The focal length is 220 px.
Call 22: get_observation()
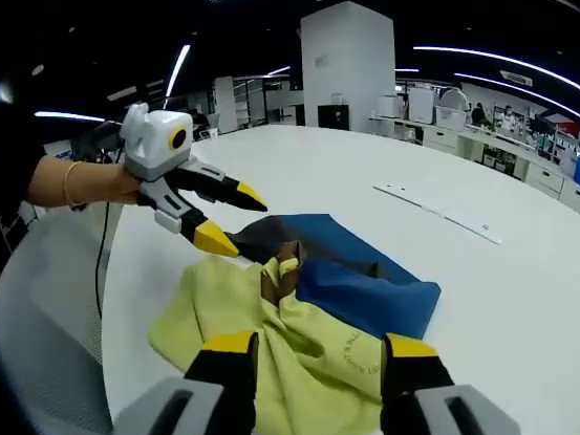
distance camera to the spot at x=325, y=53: 245.3cm
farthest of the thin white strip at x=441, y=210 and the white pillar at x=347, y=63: the white pillar
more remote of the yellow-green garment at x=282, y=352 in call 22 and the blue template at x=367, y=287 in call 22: the blue template
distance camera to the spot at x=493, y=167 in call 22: 284.2cm
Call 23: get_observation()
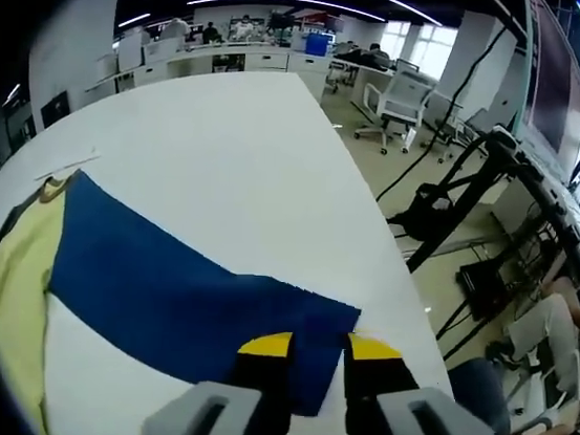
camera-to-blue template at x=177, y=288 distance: 15.3cm
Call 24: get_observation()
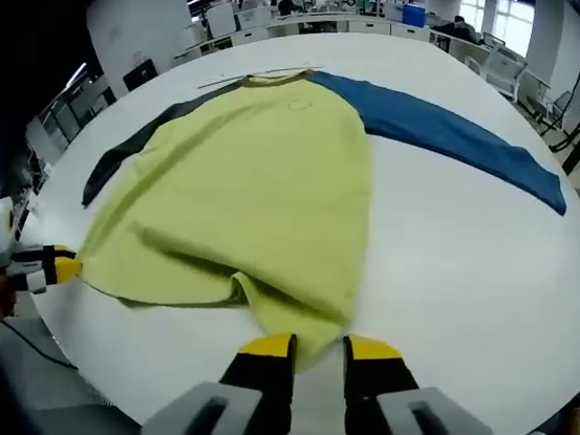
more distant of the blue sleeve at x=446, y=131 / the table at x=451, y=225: the blue sleeve
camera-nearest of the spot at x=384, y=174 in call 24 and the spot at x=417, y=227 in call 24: the spot at x=417, y=227 in call 24
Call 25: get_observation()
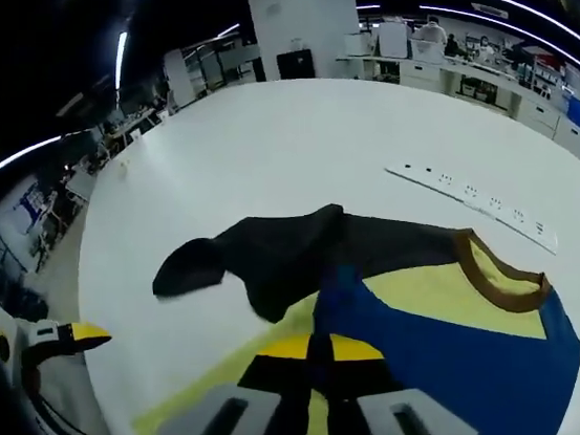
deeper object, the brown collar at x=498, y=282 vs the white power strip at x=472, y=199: the white power strip
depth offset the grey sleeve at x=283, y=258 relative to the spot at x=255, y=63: -257.0cm
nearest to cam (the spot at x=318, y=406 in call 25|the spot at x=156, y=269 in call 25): the spot at x=318, y=406 in call 25
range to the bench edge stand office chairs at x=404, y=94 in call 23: 163.6cm
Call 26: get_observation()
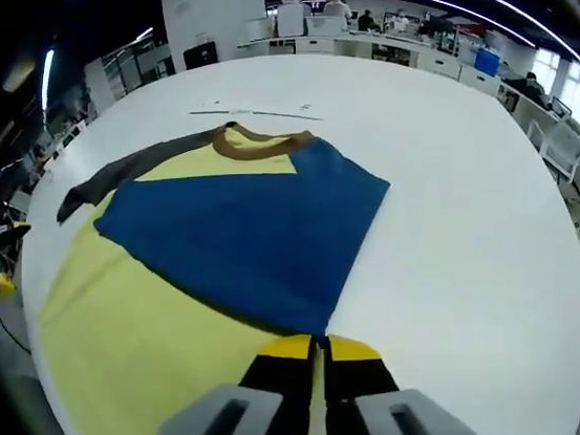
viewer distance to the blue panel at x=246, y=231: 16.6cm
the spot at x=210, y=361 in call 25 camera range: 17.1cm
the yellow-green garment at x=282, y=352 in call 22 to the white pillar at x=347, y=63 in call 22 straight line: 308.2cm
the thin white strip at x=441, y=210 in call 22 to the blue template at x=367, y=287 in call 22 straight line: 28.4cm
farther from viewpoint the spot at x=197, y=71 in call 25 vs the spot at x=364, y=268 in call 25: the spot at x=197, y=71 in call 25
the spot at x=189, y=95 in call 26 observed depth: 52.2cm
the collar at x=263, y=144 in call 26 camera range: 25.5cm
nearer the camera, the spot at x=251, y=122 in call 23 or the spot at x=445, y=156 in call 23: the spot at x=251, y=122 in call 23
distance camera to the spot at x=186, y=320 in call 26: 13.4cm
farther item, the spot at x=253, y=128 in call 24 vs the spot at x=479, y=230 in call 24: the spot at x=253, y=128 in call 24
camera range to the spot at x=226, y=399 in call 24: 4.9cm
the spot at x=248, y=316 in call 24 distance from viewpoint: 13.1cm
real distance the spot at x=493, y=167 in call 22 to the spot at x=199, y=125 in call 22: 635.7cm
